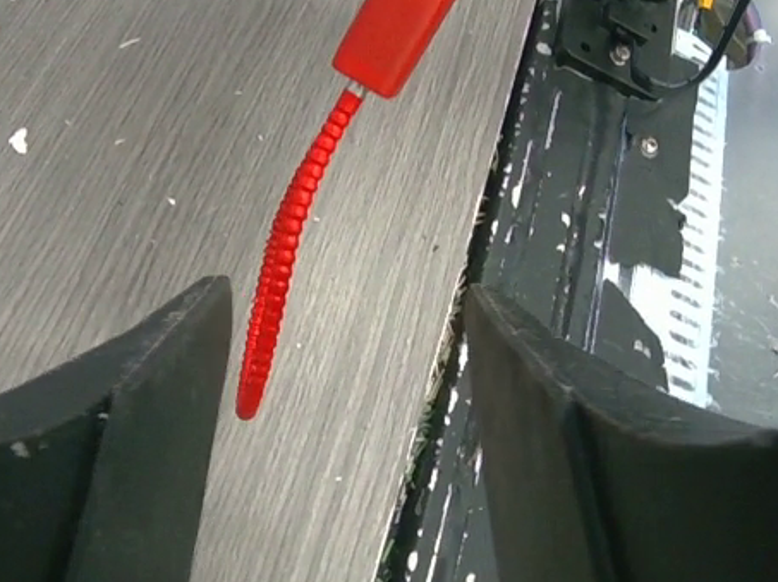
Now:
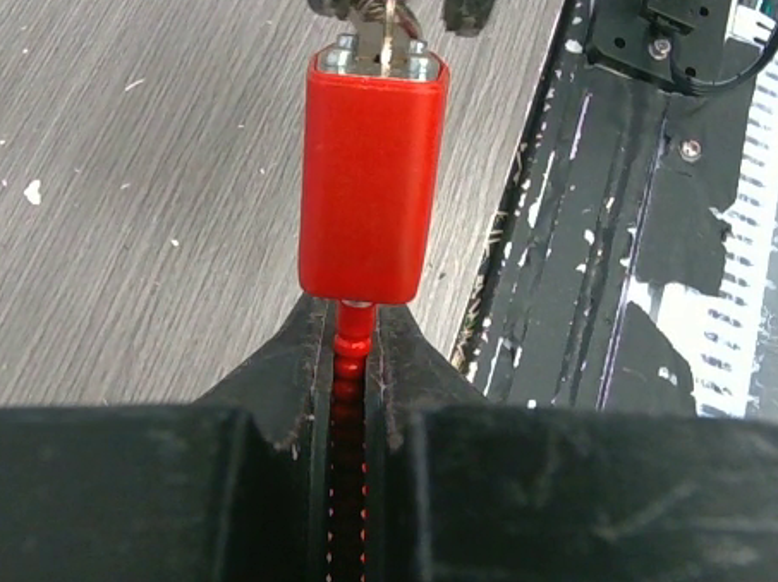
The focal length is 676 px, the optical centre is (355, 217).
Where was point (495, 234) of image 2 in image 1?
[480, 216]
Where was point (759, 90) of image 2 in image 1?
[700, 101]
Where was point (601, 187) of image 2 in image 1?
[574, 176]
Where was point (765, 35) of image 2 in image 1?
[700, 55]
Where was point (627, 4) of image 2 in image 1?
[590, 15]
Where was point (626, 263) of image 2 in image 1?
[599, 245]
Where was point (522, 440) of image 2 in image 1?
on the gripper
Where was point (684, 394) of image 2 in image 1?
[656, 365]
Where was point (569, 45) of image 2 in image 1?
[540, 47]
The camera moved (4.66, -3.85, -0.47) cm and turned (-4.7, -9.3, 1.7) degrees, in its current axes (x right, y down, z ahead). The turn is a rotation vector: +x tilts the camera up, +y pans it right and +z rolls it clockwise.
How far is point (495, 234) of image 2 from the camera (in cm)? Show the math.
Same point in image 1: (480, 216)
Lens distortion: small
With the camera's turn undone = (480, 216) rotated by (4.7, 9.3, -1.7) degrees = (598, 153)
Shift in x = 598 - 495 = 103 px
Pixels from centre = 598 - 355 = 243 px
Depth = (focal length × move right - pixels from centre × move ahead) / shift = (676 × 4.66 - 243 × (-0.47)) / 103 = (3150.16 - (-114.21)) / 103 = 3264.37 / 103 = 31.7 cm
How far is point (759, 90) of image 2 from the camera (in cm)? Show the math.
Same point in image 1: (700, 101)
Lens distortion: small
With the camera's turn undone = (700, 101) rotated by (4.7, 9.3, -1.7) degrees = (856, 14)
Shift in x = 856 - 759 = 97 px
Pixels from centre = 856 - 355 = 501 px
Depth = (focal length × move right - pixels from centre × move ahead) / shift = (676 × 4.66 - 501 × (-0.47)) / 97 = (3150.16 - (-235.47)) / 97 = 3385.63 / 97 = 34.9 cm
